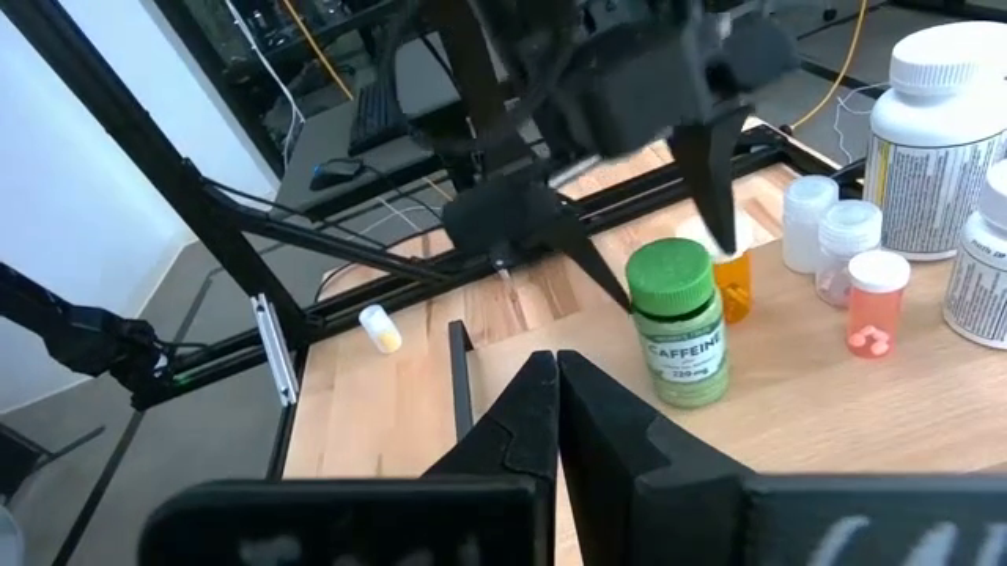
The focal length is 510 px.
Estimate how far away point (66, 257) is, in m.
2.538
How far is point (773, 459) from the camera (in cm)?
26.5
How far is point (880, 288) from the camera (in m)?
0.256
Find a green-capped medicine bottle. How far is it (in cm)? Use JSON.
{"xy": [678, 321], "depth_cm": 26.1}
